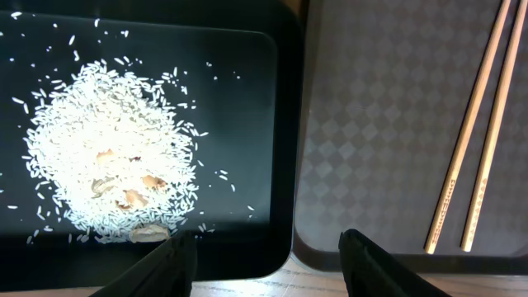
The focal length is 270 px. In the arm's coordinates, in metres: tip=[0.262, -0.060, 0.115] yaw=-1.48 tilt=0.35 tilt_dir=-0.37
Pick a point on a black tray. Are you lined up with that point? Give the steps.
Black tray: at (239, 34)
Spot straight below the gripper: (240, 169)
Error right in the picture ≈ -0.001 m
Error up in the picture ≈ 0.102 m
Picture right, in the arm's axes = (cos(yaw), sin(yaw)) = (cos(-1.48), sin(-1.48)) = (0.091, -0.996)
Picture up, in the arm's axes = (-sin(yaw), cos(yaw)) = (0.996, 0.091)
Move = error right × picture right + error up × picture up = -0.001 × (0.091, -0.996) + 0.102 × (0.996, 0.091) = (0.102, 0.010) m
Goal = tip + move = (0.262, -0.060) + (0.102, 0.010) = (0.364, -0.050) m
Length of the move = √(0.102² + 0.010²) = 0.102 m
Lined up (within 0.02 m)? 0.102 ≥ 0.02, so no
